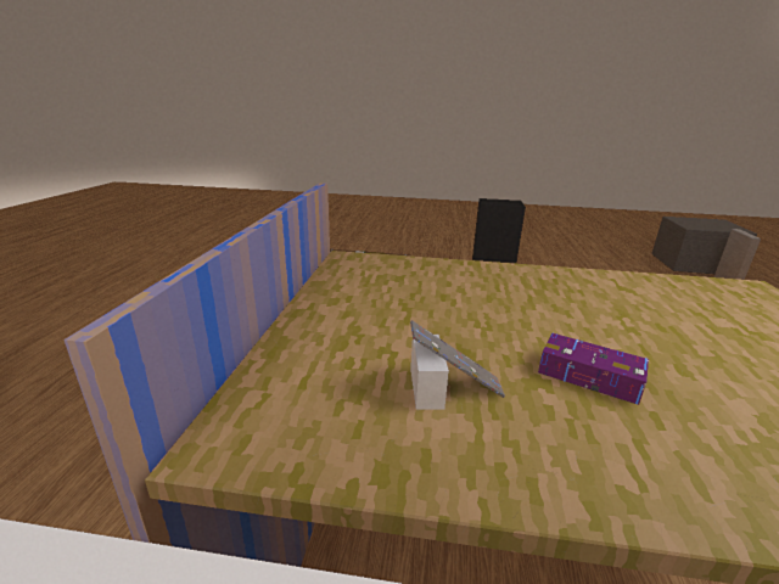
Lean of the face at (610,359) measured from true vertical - 90 degrees
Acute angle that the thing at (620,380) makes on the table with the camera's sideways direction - 31 degrees
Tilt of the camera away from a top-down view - 65 degrees
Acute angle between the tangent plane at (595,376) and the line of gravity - 0 degrees
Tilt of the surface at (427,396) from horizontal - 90 degrees
